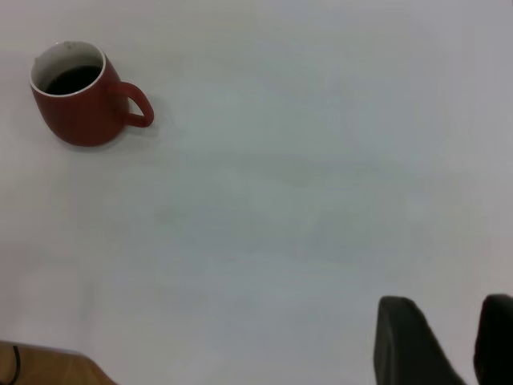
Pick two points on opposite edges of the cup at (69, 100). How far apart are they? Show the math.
Physical span ~ 9.4 cm
Edges: (41, 115), (117, 77)
Span in pixels = sqrt((117 - 41)**2 + (115 - 77)**2) = 85 px
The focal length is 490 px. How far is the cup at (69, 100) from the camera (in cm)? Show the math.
Distance = focal length * physical span / span in pixels = 490 * 9.4 / 85 = 54.2 cm
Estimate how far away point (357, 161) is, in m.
0.57
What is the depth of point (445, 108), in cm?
60.9
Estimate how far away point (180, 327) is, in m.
0.47
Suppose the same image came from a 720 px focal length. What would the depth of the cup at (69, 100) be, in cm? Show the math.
Distance = focal length * physical span / span in pixels = 720 * 9.4 / 85 = 79.6 cm
